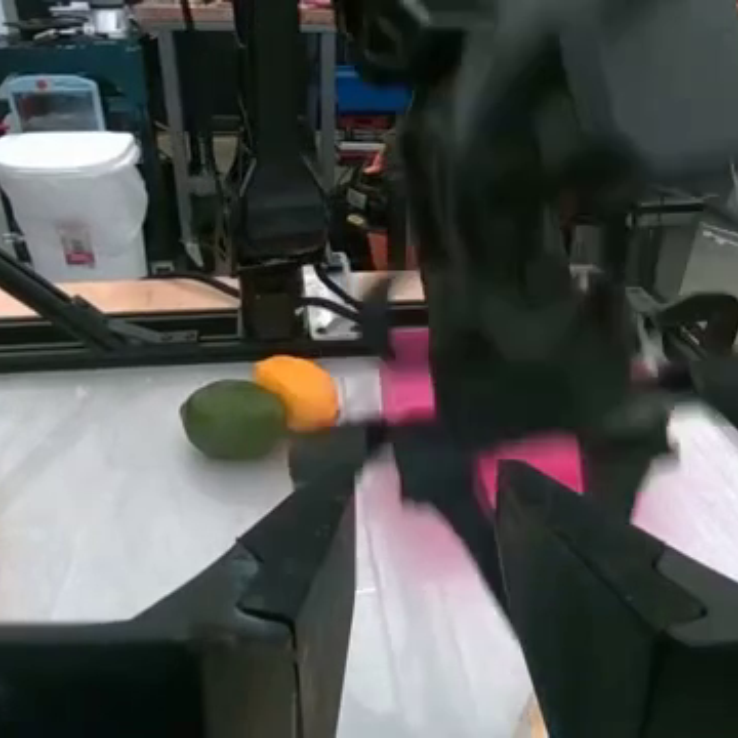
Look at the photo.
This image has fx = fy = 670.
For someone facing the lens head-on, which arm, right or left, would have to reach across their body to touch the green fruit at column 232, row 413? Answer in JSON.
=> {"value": "left"}
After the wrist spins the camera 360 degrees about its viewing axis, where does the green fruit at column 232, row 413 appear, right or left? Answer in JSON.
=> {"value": "left"}
